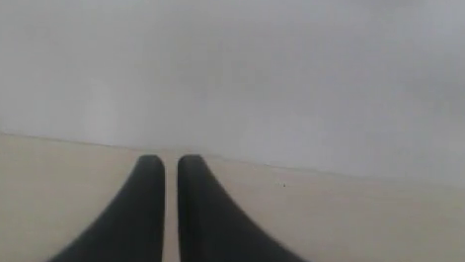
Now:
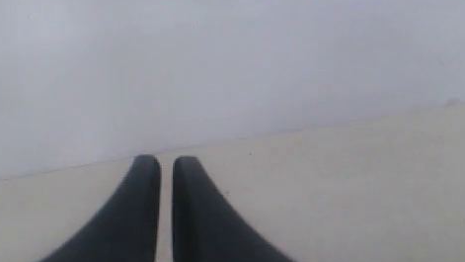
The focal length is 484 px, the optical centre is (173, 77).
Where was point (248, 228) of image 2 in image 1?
on the gripper
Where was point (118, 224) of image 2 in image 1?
on the gripper
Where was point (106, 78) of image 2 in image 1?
[163, 70]
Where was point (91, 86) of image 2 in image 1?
[147, 73]
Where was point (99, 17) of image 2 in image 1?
[174, 10]
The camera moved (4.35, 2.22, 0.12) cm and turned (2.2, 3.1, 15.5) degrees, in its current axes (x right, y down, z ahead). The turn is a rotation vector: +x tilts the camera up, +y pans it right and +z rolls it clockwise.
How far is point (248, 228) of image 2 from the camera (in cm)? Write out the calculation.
In image 1: it moves with the camera, so can't triangulate
Estimated depth ≈ 8.3 cm
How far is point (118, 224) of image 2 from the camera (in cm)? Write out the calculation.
In image 1: it moves with the camera, so can't triangulate
Estimated depth ≈ 8.1 cm
